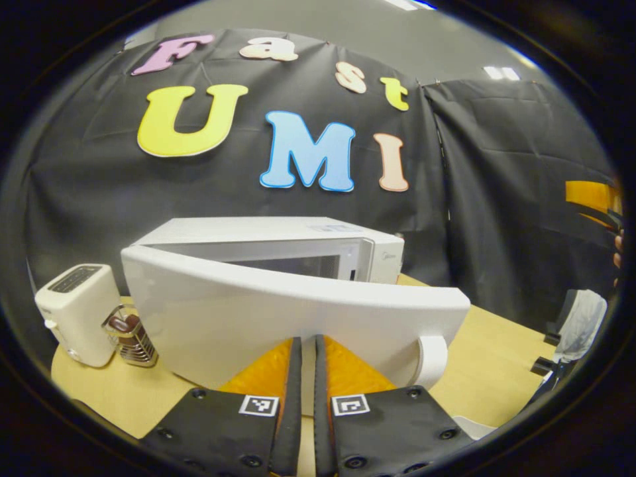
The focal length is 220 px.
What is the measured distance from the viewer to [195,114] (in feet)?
1.560

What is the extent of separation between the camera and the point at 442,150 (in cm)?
102.7

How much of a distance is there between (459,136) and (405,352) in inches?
53.59

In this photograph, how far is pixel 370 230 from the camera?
433 millimetres

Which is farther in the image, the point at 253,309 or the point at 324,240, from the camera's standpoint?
the point at 324,240

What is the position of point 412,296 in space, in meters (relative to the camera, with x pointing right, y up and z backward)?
(0.071, -0.049, -0.142)

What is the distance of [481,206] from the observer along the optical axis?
886mm

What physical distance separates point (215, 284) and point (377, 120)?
1.079 m

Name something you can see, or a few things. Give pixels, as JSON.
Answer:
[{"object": "wooden table", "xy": [498, 370]}, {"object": "white toaster", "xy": [77, 312]}, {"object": "small metal wire holder", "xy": [133, 341]}]

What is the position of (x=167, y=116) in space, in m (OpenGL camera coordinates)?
(-0.456, 0.434, -0.425)

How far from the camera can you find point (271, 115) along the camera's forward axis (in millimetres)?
609

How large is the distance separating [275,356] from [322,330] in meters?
0.042

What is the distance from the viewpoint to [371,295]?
0.141m

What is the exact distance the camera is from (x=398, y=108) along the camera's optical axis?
37.07 inches

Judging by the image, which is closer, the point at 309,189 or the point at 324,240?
the point at 324,240

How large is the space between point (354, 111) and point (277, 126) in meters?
0.403

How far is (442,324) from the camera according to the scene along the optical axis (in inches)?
5.28
